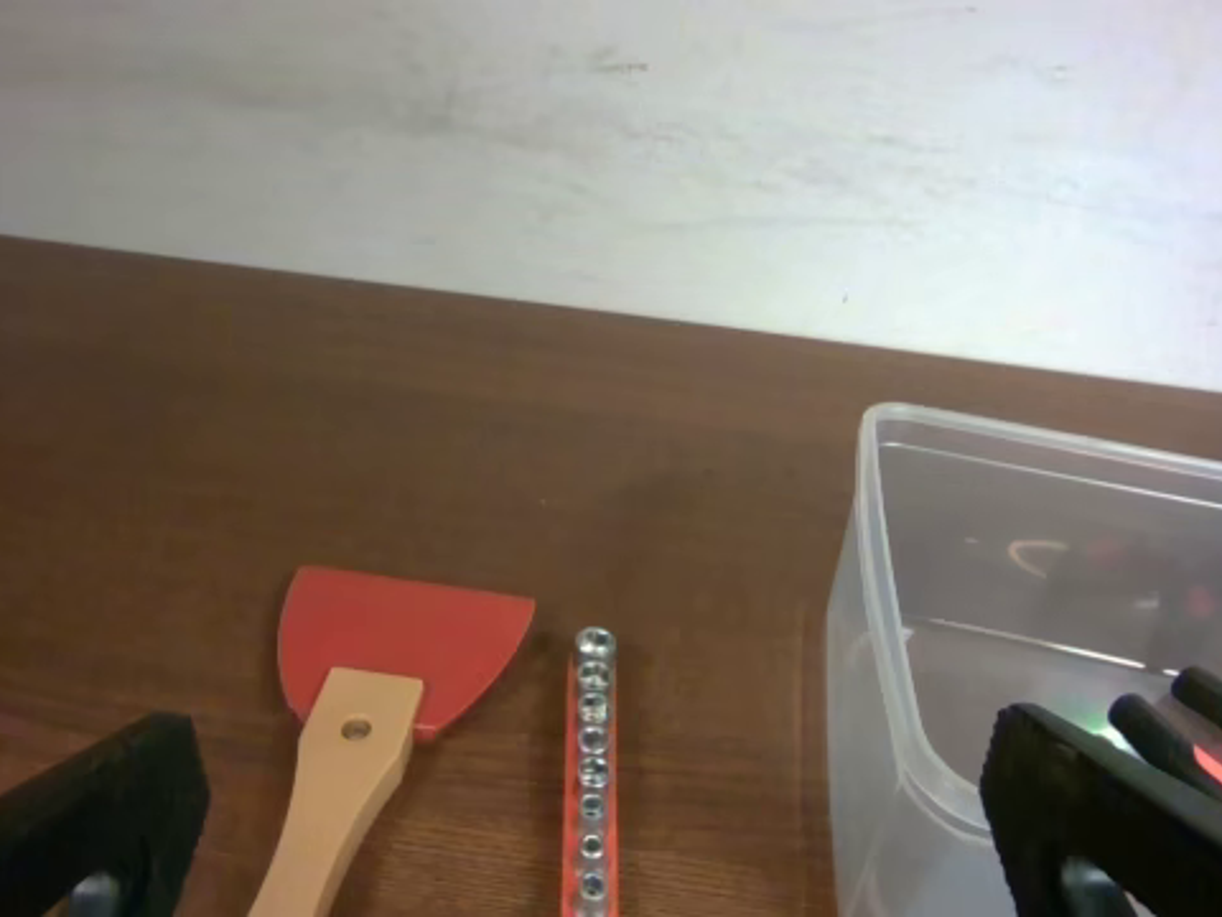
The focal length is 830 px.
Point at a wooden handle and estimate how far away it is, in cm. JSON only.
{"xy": [362, 714], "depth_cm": 27.7}
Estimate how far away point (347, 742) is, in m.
0.268
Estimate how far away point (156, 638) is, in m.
0.315
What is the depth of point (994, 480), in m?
0.330
